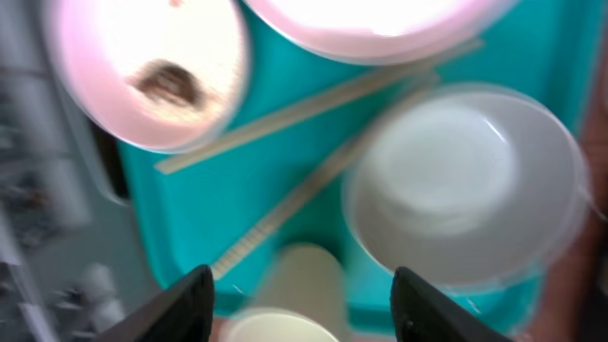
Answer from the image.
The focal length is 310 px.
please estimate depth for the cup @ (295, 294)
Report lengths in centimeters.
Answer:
18.2
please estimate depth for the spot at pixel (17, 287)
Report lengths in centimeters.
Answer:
18.4
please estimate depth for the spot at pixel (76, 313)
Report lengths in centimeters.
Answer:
21.4
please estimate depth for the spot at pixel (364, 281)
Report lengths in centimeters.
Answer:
25.1
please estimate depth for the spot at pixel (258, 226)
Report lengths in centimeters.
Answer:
25.3
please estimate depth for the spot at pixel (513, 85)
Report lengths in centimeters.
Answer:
18.6
